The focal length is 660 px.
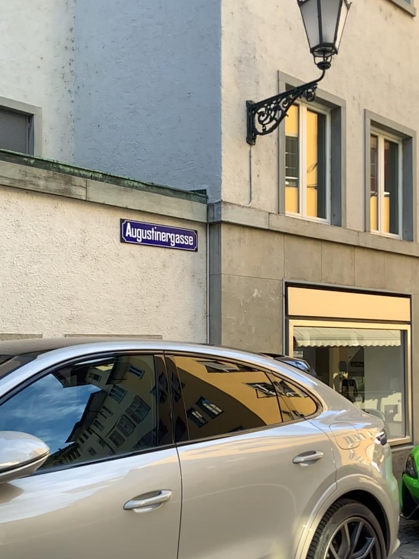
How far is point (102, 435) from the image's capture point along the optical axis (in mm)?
3037

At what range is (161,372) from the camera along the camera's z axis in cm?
299

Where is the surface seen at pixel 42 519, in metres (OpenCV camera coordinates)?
(-0.57, 0.82, 2.25)

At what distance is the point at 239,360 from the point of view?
11.1 ft

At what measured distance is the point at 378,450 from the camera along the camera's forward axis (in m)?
3.87

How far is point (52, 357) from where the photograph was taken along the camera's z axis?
2682mm

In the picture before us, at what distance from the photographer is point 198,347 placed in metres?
3.18

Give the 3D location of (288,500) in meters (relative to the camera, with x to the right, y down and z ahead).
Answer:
(0.39, 1.08, 3.18)

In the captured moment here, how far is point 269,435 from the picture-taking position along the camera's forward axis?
3.22 metres

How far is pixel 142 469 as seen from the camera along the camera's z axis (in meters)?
2.61

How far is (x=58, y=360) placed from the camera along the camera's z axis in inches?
106

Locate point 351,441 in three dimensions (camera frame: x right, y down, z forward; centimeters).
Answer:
(78, 90, 359)
